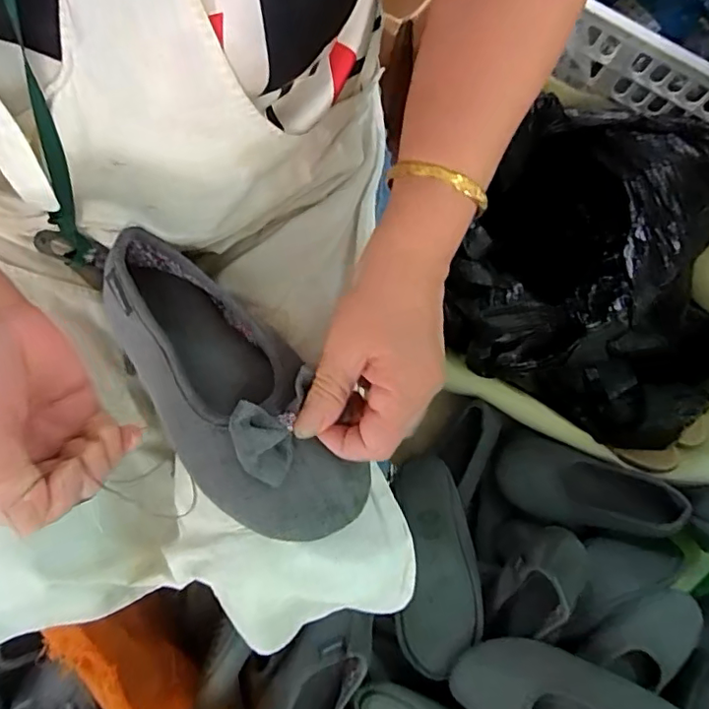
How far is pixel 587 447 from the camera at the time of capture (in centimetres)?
73.6

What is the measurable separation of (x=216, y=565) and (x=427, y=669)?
394mm

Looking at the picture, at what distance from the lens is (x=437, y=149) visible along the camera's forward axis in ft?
1.056

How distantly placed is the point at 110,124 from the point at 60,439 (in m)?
0.165

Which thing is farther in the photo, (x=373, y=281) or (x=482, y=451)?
(x=482, y=451)

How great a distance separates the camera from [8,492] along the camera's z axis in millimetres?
241

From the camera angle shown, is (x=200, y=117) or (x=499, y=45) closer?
(x=200, y=117)

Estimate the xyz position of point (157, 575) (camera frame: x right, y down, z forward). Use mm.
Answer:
(-157, 174, 430)

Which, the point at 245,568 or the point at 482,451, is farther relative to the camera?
the point at 482,451

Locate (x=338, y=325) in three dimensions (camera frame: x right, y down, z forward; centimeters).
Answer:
(-1.0, -1.7, 31.1)

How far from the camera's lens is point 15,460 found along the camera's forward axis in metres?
0.243

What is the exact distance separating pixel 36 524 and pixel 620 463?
27.53 inches

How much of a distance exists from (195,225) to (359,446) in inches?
6.82

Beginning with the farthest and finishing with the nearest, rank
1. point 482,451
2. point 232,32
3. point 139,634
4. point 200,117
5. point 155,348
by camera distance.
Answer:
point 482,451 → point 139,634 → point 155,348 → point 200,117 → point 232,32

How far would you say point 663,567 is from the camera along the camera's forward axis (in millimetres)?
699

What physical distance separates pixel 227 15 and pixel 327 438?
21.5 cm

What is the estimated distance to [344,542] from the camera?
37.1cm

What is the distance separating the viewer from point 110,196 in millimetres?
318

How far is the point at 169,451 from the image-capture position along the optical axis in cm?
45.6

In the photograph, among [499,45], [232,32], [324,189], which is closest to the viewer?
[232,32]

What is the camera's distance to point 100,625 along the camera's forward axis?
59.3 centimetres

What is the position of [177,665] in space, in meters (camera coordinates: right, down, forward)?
(-0.204, 0.355, 0.625)

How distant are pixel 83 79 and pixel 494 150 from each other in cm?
21.1
